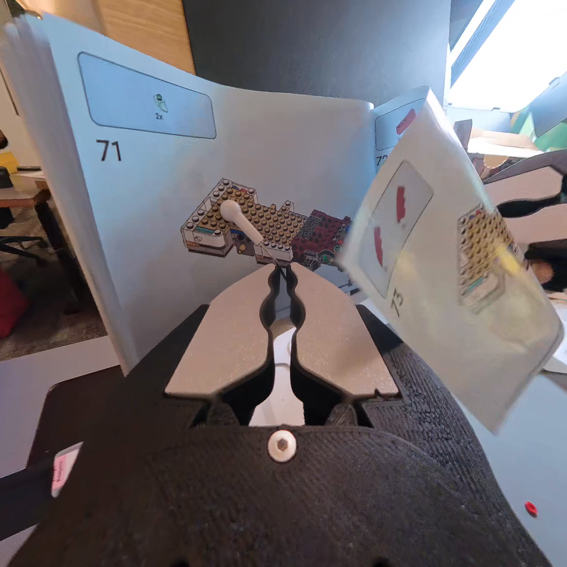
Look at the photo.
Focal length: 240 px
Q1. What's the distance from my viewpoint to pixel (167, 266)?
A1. Around 4.1 in.

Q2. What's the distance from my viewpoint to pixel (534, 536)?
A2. Around 7.8 in.

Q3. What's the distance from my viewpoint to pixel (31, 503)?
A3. Around 7.4 in.

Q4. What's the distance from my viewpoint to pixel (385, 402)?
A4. Around 2.5 in.

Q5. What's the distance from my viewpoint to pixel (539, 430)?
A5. Around 10.9 in.

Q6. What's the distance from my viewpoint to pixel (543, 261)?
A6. Around 6.1 in.

